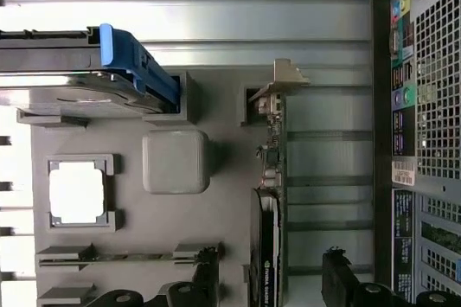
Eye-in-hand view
Q: Looking at this photo directly, which side of the picture is the square processor on, right or left?
1: left
2: right
A: 1
Q: Suppose a detector swapped the horizontal pixel positions of the square processor and the gpu, with x growing rightward. Would the x-value it gives the gpu be too large or too small?
1: too large
2: too small
A: 2
Q: Taking horizontal pixel position as a number rising toward the right, does the hard drive score lower than the grey block at (176, 161)?
1: no
2: yes
A: 2
Q: The arm nudges the grey block at (176, 161) directly toward the hard drive. In which image direction does the grey block at (176, 161) move, right or left?
1: right
2: left
A: 2
Q: If the gripper always grabs whichever remaining object is closest to the camera, would it grab the square processor later than the grey block at (176, 161)?
1: yes
2: no
A: 1
Q: If a horizontal line sweeps down the photo from its top edge, which would it touch first, the gpu or the hard drive?
1: the hard drive
2: the gpu
A: 1
